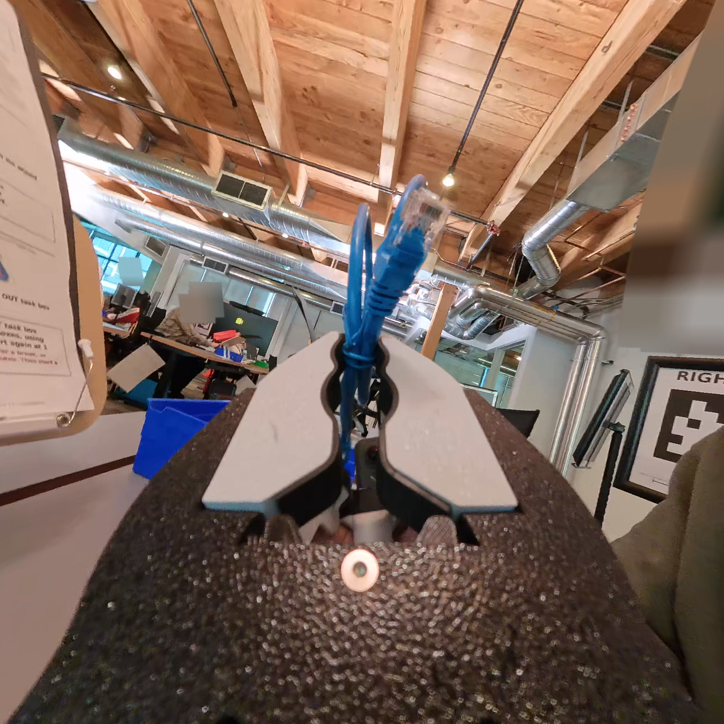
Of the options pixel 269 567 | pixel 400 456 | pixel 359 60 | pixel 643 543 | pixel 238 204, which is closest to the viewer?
pixel 269 567

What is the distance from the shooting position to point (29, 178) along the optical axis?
280mm

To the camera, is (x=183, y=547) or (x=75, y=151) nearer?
(x=183, y=547)

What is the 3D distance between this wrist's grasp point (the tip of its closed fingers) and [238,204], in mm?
4319

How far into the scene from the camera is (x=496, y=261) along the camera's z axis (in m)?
4.329

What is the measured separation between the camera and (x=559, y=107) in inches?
88.12

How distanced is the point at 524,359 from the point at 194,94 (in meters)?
5.157

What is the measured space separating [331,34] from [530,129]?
5.786 ft

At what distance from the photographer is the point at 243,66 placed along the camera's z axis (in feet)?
8.173

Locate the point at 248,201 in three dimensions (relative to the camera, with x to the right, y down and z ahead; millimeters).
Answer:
(-1388, -1970, 3721)

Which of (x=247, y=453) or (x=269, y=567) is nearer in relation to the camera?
(x=269, y=567)

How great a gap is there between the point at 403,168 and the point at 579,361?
3.143 metres

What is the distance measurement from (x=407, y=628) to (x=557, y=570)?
29 millimetres

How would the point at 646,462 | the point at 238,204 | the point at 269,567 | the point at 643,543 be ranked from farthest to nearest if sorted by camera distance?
the point at 238,204 > the point at 646,462 > the point at 643,543 > the point at 269,567

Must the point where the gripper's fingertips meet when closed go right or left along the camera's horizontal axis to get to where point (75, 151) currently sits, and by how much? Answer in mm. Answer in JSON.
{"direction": "left", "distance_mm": 3643}

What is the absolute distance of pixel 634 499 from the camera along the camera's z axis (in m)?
2.618

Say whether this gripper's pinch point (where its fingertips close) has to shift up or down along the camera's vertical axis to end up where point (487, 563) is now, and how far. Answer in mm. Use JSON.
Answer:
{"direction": "down", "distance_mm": 44}

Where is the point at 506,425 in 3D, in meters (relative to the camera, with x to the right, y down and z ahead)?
(0.039, 0.017, 0.081)

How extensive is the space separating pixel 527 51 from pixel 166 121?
416.8cm

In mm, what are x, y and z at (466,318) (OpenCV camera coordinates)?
(1601, -675, 4665)

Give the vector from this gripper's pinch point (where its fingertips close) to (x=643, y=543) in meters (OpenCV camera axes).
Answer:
(0.306, 0.208, 0.187)

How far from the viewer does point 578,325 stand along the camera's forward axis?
11.798 ft

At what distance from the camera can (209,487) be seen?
6.6 centimetres

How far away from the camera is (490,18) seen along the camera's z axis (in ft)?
6.434

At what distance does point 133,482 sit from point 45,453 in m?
0.120

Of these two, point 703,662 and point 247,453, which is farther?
point 703,662

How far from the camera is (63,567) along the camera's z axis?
0.244m
